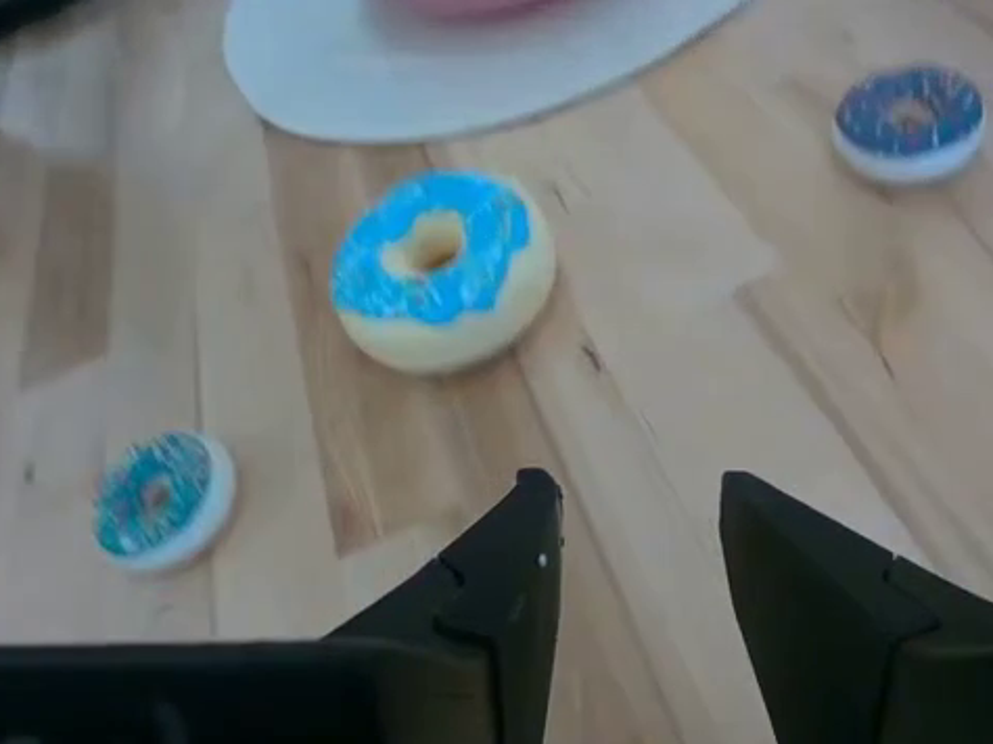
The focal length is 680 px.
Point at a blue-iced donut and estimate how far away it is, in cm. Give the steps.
Position in the image: (168, 487)
Opposite edges: (97, 501), (231, 501)
Apparent size = 231 - 97 = 134 px
Physical size ~ 4.7 cm
Distance = focal length * physical size / apparent size = 680 * 4.7 / 134 = 23.9 cm
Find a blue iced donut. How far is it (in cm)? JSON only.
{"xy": [912, 113], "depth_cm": 23.4}
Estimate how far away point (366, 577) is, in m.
0.210
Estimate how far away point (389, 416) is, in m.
0.240
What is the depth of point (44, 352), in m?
0.308
